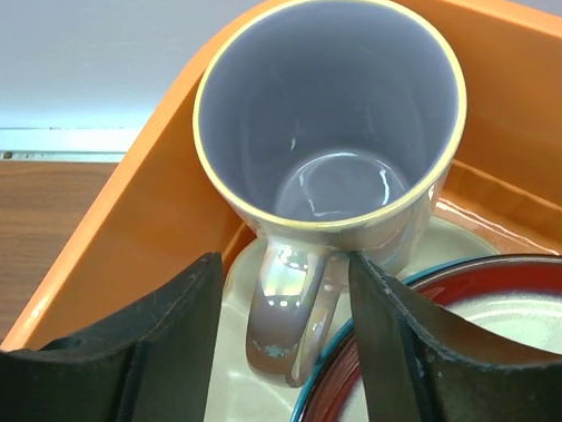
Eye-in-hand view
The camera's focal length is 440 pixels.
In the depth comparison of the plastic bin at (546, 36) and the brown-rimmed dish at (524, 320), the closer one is the plastic bin.
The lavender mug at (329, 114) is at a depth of 19 centimeters.
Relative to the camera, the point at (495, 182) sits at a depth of 23 centimeters.
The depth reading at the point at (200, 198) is 19 centimeters.
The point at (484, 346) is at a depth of 7 centimeters.
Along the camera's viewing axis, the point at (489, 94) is 18 centimeters out.
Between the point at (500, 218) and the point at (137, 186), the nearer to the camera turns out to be the point at (137, 186).
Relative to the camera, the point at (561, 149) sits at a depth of 18 centimeters.
